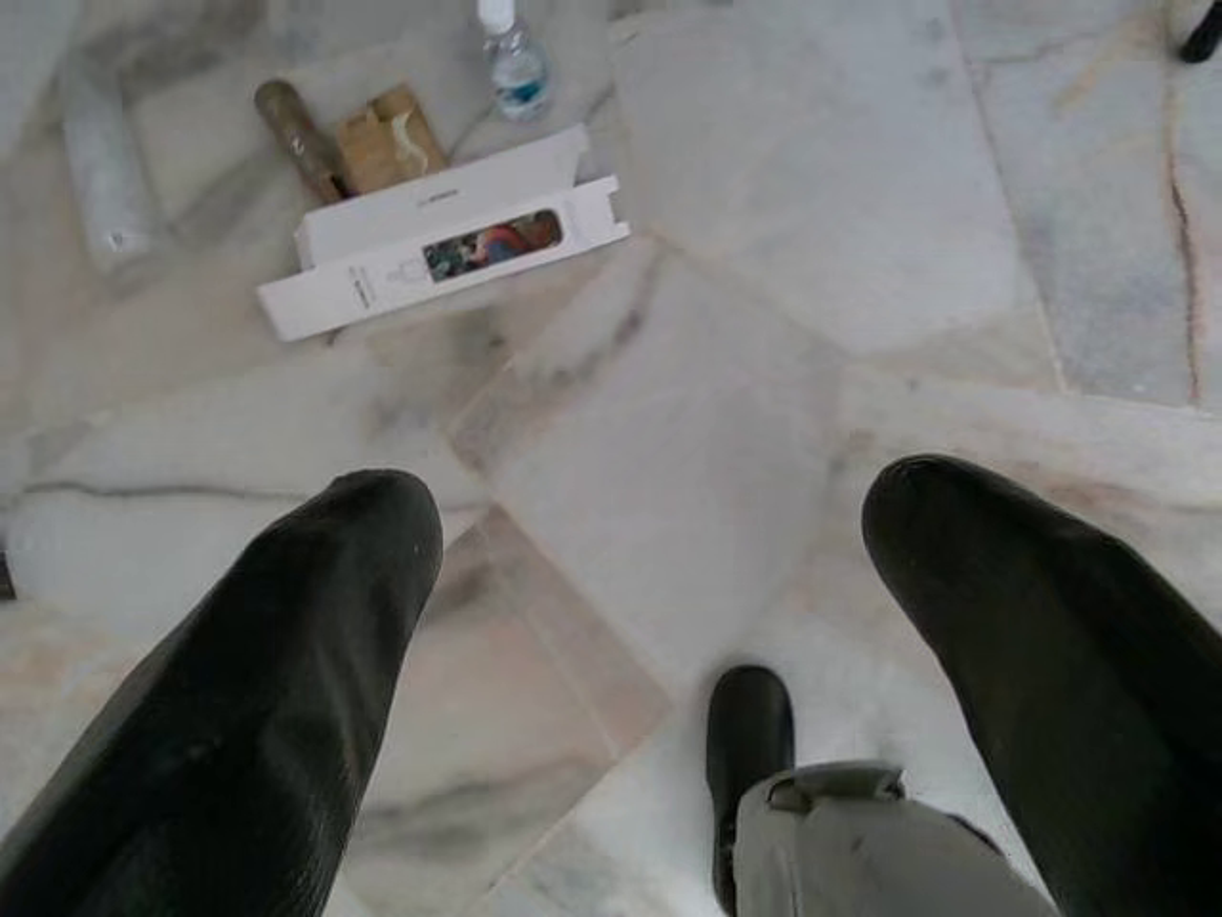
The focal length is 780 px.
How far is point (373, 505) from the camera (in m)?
0.085
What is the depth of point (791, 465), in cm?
66.9
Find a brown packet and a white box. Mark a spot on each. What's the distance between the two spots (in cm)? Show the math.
Brown packet: at (390, 138), depth: about 74.6 cm
White box: at (442, 255), depth: about 70.9 cm
Offset across the image: about 13.7 cm
Depth offset = 74.6 - 70.9 = 3.7 cm
Distance = sqrt(offset across the image^2 + depth offset^2) = sqrt(13.7^2 + 3.7^2) = 14.2 cm
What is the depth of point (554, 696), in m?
0.662
